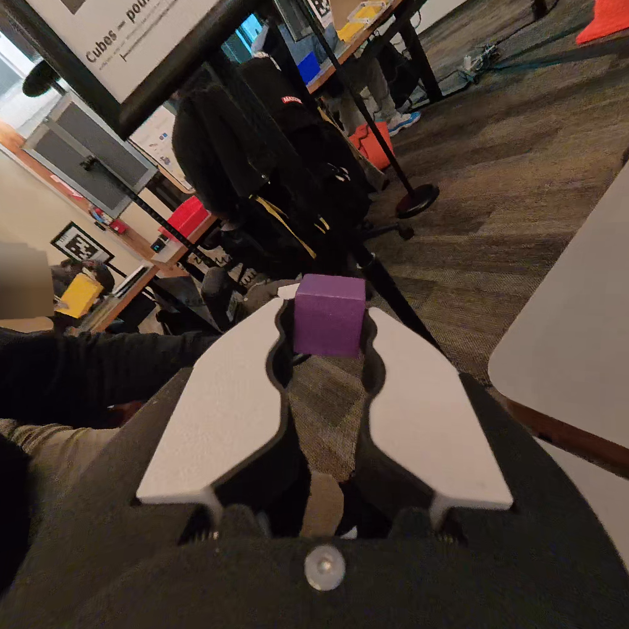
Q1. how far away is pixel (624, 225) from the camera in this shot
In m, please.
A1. 0.20

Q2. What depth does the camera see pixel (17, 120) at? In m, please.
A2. 4.34

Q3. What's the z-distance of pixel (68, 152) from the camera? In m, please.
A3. 1.15

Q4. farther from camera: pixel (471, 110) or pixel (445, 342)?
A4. pixel (471, 110)

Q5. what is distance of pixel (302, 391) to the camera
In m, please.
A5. 1.41

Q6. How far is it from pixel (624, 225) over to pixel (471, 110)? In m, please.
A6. 2.50

